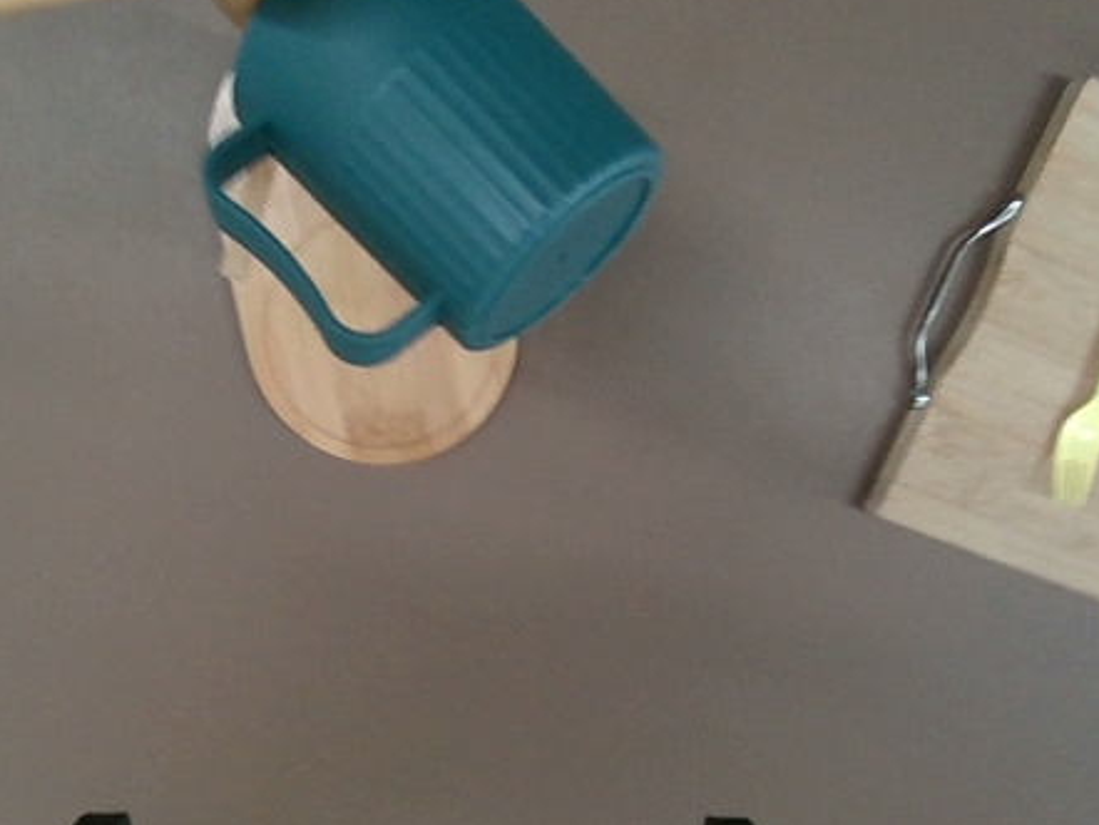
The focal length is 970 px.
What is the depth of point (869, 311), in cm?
50.9
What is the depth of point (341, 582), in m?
0.53
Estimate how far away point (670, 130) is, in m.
0.48
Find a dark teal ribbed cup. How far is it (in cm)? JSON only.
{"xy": [406, 88], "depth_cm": 23.6}
